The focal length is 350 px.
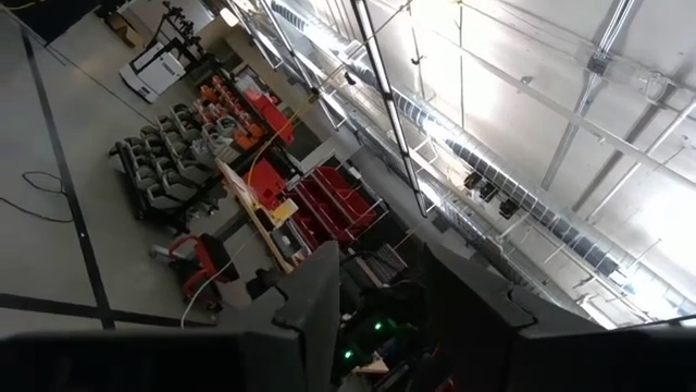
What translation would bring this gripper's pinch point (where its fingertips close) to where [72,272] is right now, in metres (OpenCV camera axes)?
(-1.405, 0.349, 1.638)

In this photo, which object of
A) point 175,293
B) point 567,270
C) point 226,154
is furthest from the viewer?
point 567,270

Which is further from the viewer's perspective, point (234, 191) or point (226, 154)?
point (226, 154)

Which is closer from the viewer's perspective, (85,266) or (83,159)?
(85,266)

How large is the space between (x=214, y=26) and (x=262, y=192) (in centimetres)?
367.8

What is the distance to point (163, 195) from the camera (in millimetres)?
2658

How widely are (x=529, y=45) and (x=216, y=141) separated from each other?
7.940 ft

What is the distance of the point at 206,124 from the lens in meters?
2.807

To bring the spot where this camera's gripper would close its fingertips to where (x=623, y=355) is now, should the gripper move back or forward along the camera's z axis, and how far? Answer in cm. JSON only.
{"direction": "back", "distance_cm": 7.2}

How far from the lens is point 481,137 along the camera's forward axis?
3861mm

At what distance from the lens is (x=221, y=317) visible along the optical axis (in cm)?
265.3

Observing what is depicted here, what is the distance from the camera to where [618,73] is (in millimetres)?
2058

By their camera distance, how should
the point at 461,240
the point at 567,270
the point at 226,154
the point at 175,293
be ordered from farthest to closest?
1. the point at 461,240
2. the point at 567,270
3. the point at 226,154
4. the point at 175,293

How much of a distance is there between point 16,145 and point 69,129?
2.296 ft

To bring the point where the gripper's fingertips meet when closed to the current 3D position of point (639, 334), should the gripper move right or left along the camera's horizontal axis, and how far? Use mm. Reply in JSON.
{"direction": "right", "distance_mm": 20}

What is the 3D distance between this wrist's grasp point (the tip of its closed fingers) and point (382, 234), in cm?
471.2

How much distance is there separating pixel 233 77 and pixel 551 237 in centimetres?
346.4

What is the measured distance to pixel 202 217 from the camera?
3.330 m

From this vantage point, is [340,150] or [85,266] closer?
[85,266]

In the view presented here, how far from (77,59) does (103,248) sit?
9.489 ft

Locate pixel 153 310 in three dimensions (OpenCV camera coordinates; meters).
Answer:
(-1.169, 0.663, 2.078)

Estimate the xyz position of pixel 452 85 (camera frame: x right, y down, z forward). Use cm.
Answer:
(105.8, -117.3, 362.2)

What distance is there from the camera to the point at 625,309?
10.778 feet

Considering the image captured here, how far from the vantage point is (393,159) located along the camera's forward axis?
494.2cm

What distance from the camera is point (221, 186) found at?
292.7cm

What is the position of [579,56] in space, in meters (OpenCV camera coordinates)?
(1.444, -0.903, 2.199)

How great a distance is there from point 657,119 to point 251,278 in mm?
3022
